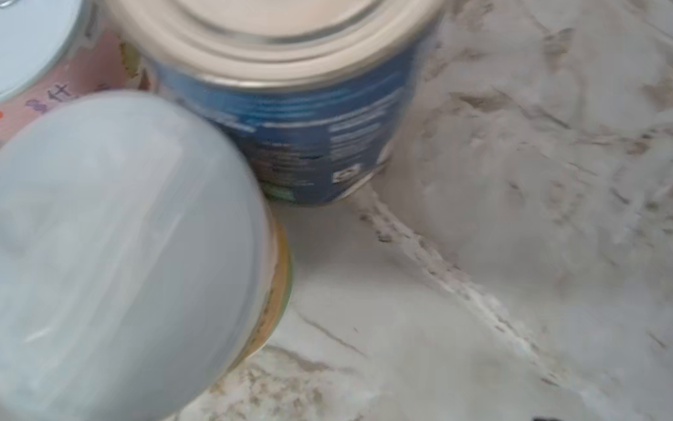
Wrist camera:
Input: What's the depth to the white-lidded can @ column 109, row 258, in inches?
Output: 3.9 in
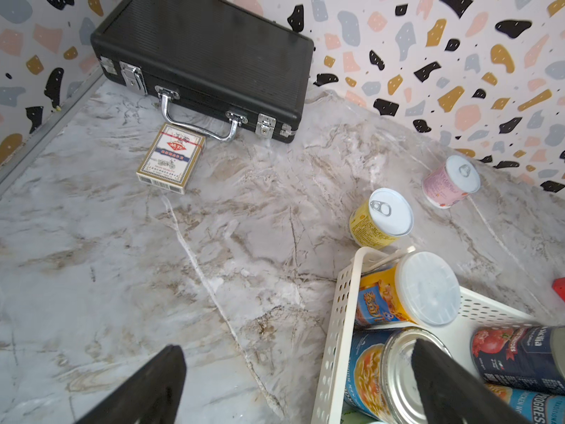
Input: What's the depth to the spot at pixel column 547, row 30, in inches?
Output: 14.5 in
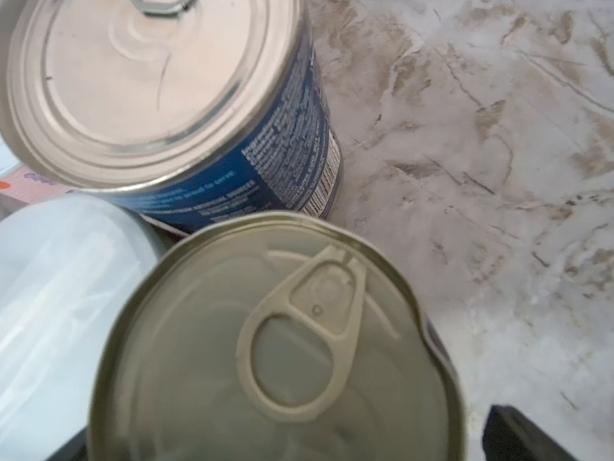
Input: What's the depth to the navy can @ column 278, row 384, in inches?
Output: 2.8 in
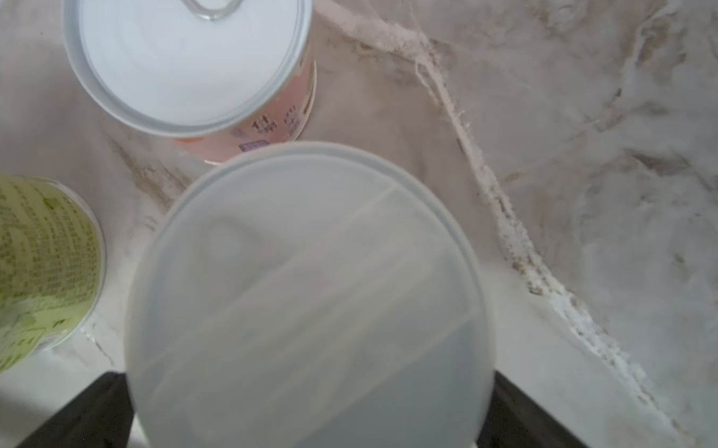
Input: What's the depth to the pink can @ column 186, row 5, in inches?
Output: 3.7 in
